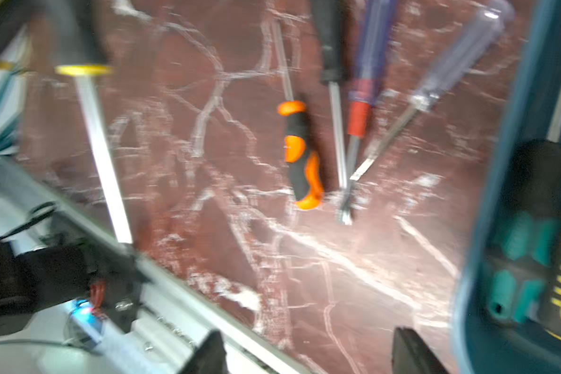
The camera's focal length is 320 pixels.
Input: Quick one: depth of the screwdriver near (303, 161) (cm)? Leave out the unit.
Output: 24.0
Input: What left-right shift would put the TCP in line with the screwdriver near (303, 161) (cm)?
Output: 0.6 left
